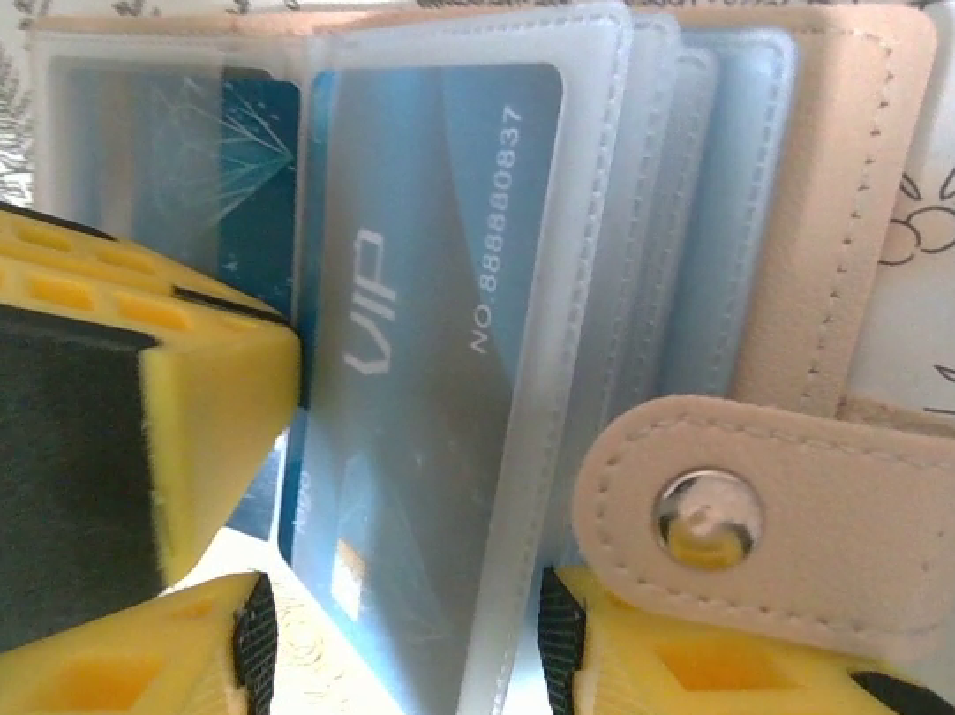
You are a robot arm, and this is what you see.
Before I do anything, I need to know how wide the shiny metal stud is. Tell me briefly. 1.0 cm, roughly.
What depth would a depth sensor at the camera report for the shiny metal stud? Tell me briefly. Depth: 6.9 cm.
